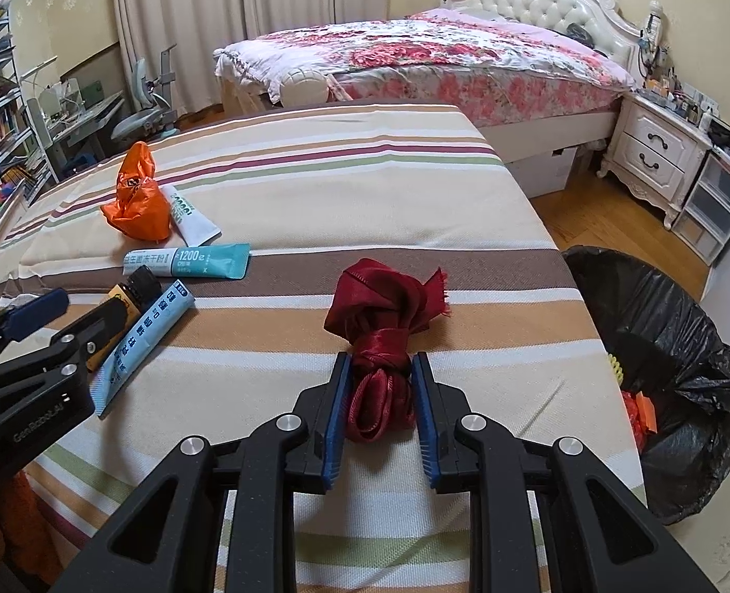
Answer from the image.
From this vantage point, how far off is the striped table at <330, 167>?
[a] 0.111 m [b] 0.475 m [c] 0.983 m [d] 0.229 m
d
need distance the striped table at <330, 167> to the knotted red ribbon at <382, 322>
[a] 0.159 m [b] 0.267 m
a
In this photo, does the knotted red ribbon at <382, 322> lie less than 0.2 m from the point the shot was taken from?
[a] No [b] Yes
b
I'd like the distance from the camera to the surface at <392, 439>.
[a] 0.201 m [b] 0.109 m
b
